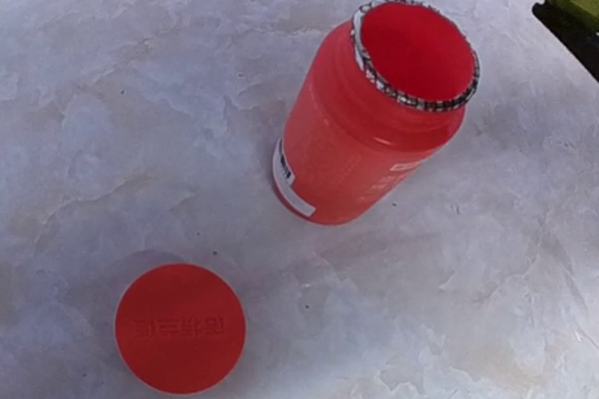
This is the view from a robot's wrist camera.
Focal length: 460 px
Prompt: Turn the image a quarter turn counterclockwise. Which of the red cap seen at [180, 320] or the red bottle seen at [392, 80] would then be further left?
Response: The red bottle.

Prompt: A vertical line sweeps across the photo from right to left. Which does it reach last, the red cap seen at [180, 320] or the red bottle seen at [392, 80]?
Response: The red cap.

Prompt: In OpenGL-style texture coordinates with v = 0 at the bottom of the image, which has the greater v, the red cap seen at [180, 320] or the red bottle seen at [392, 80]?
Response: The red bottle.

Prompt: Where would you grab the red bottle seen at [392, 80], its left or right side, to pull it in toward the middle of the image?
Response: Left.

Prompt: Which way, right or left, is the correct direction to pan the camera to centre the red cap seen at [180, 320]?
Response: Left.

